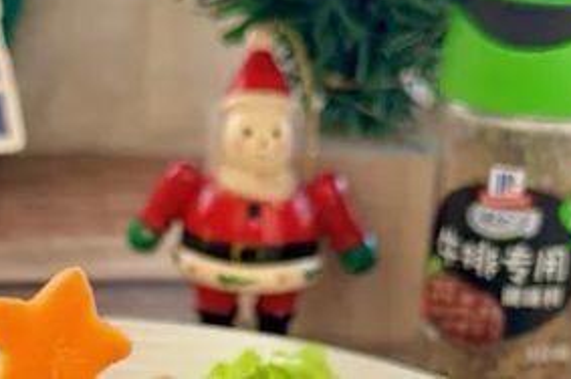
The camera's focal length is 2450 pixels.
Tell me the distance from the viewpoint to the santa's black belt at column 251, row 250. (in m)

About 0.576 m from the camera.

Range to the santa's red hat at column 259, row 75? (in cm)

Looks like 57.8 cm.

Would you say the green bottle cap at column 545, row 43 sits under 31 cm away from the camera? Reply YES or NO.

NO.

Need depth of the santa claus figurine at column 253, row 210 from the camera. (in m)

0.575 m, roughly.

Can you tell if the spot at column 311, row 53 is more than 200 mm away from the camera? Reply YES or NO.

YES.

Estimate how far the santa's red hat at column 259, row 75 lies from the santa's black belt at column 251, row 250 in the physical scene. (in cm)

4.1 cm or so.

